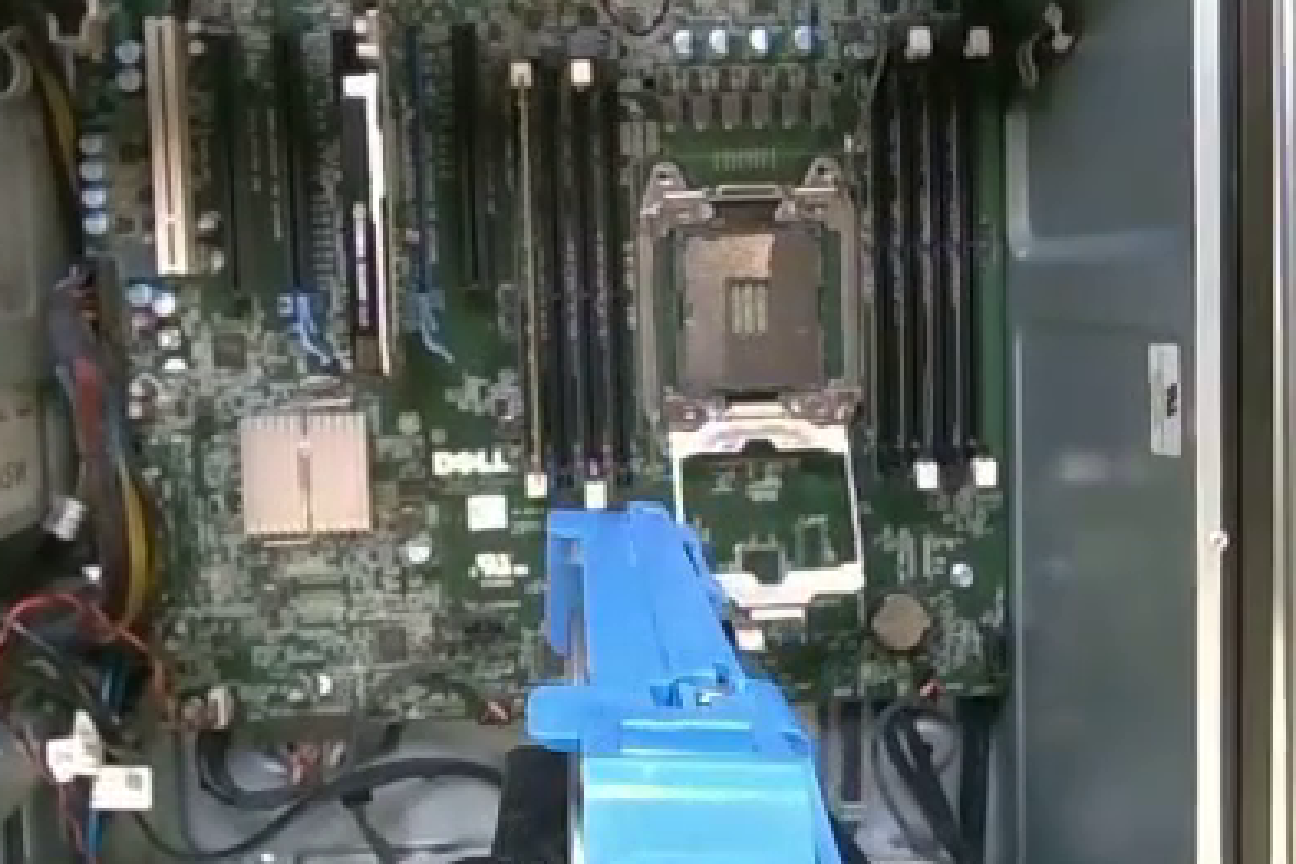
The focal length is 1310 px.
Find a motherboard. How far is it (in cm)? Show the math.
Position in the image: (585, 192)
Edges: (122, 289), (999, 256)
Size in pixels = sqrt((999 - 122)**2 + (289 - 256)**2) = 878 px
True size ~ 31.1 cm
Distance from the camera = focal length * true size / size in pixels = 1310 * 31.1 / 878 = 46.4 cm
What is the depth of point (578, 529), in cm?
23.0
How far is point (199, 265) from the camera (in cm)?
46.0
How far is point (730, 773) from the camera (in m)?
0.114
